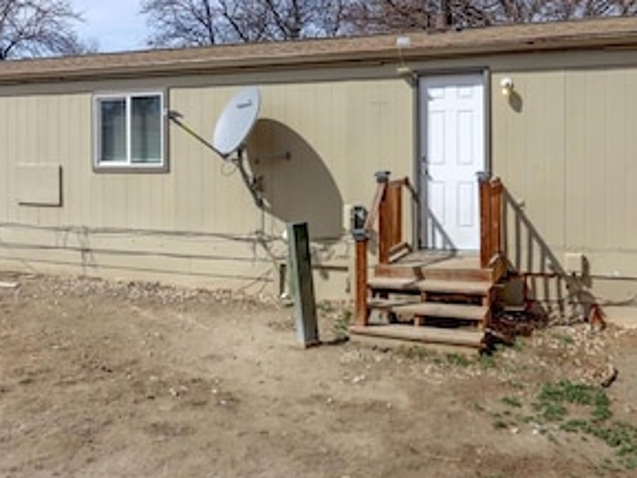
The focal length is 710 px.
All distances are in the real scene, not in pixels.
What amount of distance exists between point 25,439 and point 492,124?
4.91 meters

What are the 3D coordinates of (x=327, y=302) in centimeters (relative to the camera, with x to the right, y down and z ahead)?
(10, 67, 777)

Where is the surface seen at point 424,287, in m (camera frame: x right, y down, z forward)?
(0.92, 0.41, 6.25)

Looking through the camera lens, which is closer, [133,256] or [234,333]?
[234,333]

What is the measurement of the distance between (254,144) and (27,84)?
3435mm

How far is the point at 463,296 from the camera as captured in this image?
645cm

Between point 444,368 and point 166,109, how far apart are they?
15.5 ft

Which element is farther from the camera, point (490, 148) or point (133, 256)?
point (133, 256)

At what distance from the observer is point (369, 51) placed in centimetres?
719

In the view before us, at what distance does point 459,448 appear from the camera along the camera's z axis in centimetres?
418

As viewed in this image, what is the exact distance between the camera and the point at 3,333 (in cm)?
677

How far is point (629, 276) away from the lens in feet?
21.4

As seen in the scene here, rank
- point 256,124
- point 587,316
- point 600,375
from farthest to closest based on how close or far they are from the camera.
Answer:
point 256,124 > point 587,316 > point 600,375

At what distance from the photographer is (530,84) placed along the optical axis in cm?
672

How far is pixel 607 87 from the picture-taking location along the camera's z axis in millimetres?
6435

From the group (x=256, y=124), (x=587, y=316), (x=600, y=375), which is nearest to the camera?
(x=600, y=375)

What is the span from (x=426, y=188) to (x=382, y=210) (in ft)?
3.01

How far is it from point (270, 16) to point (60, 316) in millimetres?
15890

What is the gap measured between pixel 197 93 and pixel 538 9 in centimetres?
1138

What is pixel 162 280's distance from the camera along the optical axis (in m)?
8.73

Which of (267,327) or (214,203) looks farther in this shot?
(214,203)

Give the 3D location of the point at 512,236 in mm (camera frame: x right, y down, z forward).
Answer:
(1889, -39, 6905)

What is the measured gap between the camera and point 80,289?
340 inches
